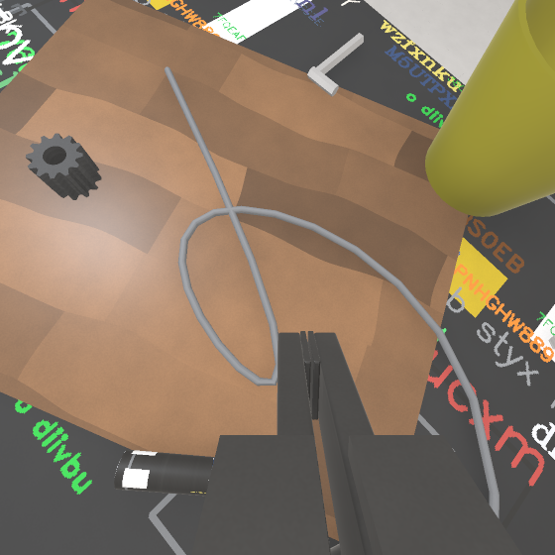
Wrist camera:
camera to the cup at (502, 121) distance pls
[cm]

The cup at (502, 121) sits about 13.0 centimetres away.

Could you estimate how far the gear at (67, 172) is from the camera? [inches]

Roughly 5.8 inches.

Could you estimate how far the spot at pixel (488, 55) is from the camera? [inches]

I'd estimate 5.2 inches.

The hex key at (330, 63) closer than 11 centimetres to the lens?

No

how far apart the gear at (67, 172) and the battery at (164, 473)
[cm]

14.5 centimetres

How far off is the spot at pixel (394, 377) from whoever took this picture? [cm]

Close to 15.7 centimetres.

